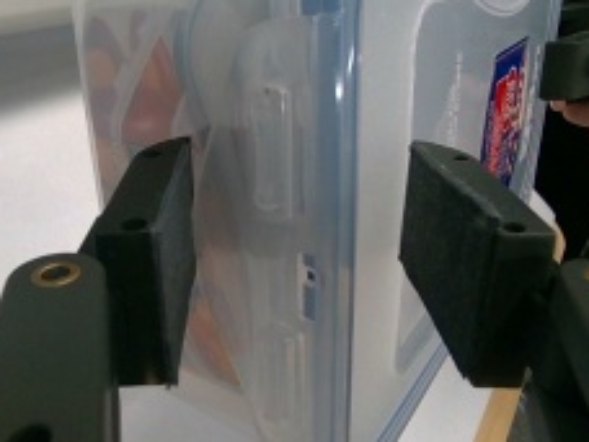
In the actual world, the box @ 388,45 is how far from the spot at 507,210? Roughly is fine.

Approximately 5cm.

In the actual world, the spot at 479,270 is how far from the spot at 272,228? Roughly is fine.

Approximately 5cm.

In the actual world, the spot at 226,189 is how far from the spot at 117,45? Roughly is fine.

Approximately 5cm.

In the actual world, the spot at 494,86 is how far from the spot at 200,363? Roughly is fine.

Approximately 14cm.

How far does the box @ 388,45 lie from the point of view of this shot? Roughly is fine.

Approximately 12cm.

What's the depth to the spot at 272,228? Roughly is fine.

Approximately 12cm.

